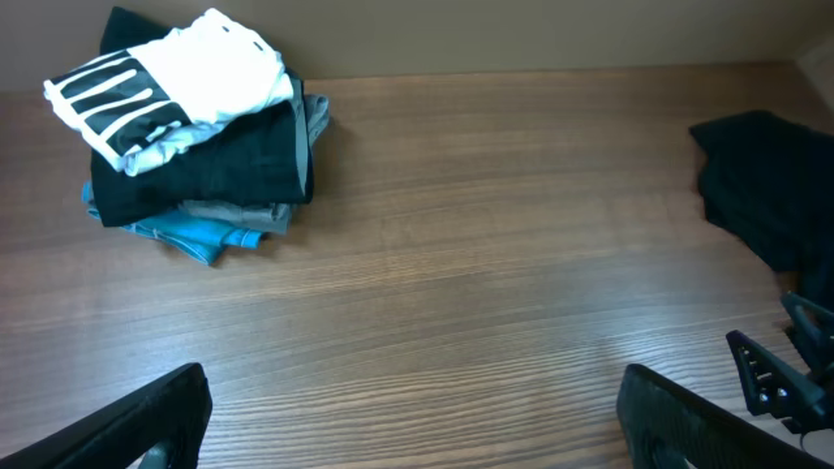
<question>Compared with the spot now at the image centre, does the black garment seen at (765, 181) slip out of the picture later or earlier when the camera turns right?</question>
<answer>later</answer>
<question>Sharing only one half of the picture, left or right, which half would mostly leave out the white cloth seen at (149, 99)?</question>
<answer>right</answer>
